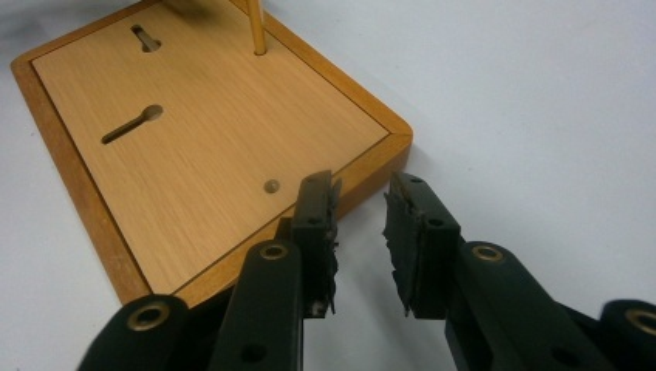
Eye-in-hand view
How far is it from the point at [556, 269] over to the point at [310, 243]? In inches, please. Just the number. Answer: 4.2
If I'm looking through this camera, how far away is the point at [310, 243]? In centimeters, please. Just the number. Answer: 7.0
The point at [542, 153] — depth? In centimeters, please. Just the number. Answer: 15.0
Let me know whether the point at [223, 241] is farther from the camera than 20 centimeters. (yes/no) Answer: No.
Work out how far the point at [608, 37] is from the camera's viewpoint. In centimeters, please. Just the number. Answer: 18.6
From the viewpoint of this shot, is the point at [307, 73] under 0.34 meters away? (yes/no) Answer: Yes.
